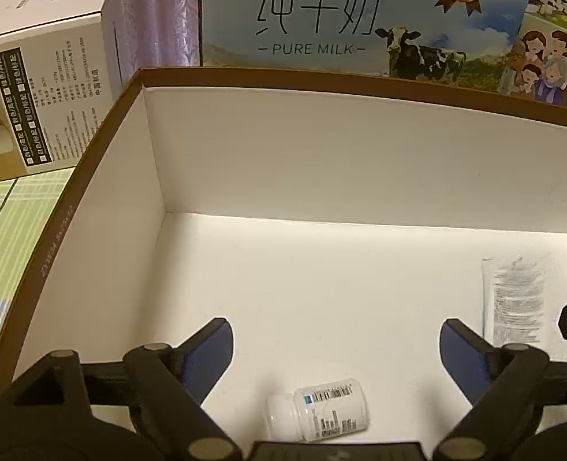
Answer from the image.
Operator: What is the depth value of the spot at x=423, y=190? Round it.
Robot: About 28 cm.
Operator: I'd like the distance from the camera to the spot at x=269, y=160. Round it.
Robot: About 27 cm.
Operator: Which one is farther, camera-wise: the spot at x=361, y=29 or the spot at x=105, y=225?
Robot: The spot at x=361, y=29.
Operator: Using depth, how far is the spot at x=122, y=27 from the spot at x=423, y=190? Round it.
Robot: About 30 cm.
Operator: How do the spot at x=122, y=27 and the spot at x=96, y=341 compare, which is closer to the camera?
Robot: The spot at x=96, y=341.
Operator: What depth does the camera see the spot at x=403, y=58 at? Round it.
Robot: About 33 cm.
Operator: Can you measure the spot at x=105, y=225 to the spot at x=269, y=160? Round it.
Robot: About 11 cm.
